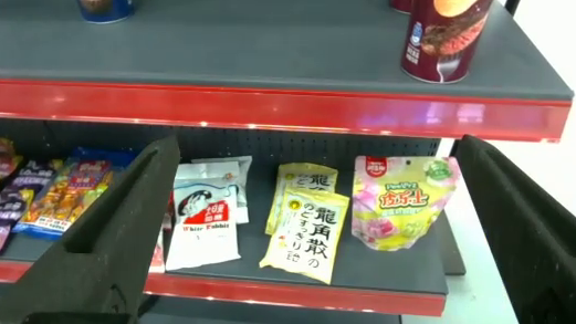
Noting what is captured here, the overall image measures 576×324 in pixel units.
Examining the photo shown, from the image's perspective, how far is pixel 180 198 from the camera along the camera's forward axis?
0.729 m

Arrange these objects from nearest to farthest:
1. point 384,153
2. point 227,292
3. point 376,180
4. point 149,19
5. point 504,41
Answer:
point 504,41 → point 149,19 → point 376,180 → point 227,292 → point 384,153

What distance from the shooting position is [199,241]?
2.244 ft

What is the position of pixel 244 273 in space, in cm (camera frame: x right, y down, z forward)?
(-7.7, 20.2, 66.1)

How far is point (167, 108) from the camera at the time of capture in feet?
1.173

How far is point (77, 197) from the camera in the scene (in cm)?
75.9

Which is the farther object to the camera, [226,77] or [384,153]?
[384,153]

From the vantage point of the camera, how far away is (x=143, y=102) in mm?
358

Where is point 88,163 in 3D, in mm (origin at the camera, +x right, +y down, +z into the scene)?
(-451, 3, 831)

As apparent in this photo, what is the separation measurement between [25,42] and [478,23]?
0.485m

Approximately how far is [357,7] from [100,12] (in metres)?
0.331

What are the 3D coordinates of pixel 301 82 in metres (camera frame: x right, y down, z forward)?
(0.013, -0.074, 0.339)

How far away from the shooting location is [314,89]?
0.339 meters

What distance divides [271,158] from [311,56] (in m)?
0.488

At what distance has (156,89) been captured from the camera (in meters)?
0.352

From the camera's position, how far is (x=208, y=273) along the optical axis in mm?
662

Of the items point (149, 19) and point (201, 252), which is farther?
point (201, 252)

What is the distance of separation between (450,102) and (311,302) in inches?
18.69

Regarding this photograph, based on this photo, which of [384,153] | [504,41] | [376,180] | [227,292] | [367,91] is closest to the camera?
[367,91]

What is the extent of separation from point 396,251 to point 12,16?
0.724 meters

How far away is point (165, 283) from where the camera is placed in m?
0.674

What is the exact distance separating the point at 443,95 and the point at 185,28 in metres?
0.311

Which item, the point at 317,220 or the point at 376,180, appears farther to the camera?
the point at 317,220
